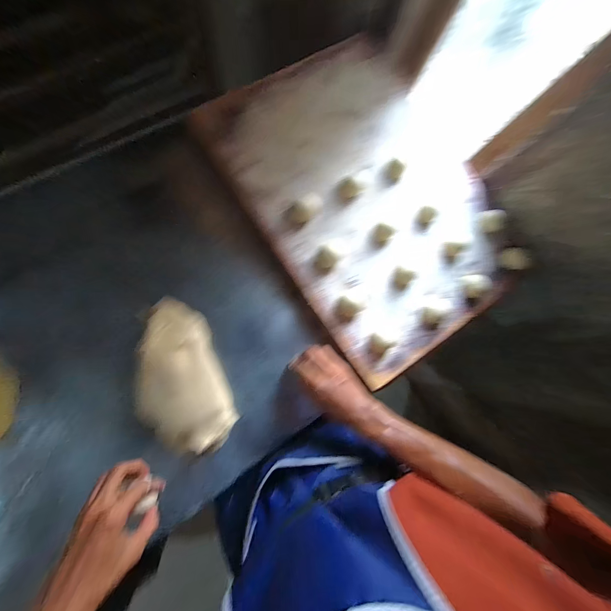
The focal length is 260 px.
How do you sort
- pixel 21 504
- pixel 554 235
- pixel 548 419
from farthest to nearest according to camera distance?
pixel 548 419, pixel 554 235, pixel 21 504

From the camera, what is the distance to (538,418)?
2.462 feet

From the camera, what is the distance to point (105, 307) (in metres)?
0.447

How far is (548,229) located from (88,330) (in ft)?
3.034

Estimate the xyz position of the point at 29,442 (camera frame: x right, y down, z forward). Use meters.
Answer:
(-0.431, 0.214, 0.403)

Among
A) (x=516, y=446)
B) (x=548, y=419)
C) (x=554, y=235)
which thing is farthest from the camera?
(x=516, y=446)

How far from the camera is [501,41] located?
0.499 metres

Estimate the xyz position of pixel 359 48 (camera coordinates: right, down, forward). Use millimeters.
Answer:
(109, -513, 515)

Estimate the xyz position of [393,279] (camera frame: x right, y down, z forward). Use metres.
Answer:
(0.163, -0.047, 0.475)

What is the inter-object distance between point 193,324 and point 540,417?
0.964m

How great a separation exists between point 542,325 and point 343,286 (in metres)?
0.563

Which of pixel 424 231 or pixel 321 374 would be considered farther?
pixel 424 231

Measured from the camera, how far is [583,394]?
591 mm

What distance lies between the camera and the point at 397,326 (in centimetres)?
46.3

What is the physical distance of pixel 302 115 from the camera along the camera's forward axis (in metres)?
0.527

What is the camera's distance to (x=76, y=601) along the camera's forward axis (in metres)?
0.252

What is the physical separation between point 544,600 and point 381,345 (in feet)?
0.992

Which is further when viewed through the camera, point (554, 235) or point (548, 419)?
point (548, 419)

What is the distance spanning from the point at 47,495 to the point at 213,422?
27.9 cm

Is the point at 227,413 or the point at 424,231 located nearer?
the point at 227,413

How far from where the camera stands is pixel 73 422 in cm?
41.8

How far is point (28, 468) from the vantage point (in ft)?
1.311

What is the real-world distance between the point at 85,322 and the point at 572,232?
914mm
